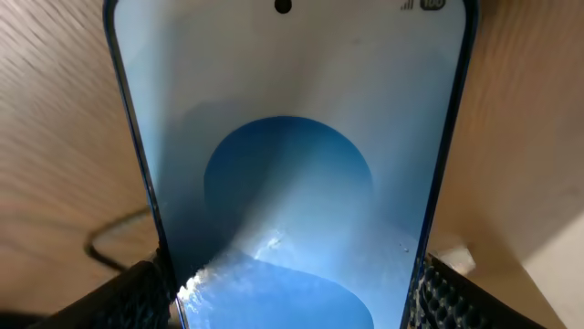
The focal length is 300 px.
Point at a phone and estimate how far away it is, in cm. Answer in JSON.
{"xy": [290, 95], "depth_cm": 6.6}
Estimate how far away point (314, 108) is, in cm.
6.7
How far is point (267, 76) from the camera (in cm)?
6.5
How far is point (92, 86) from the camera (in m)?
0.133
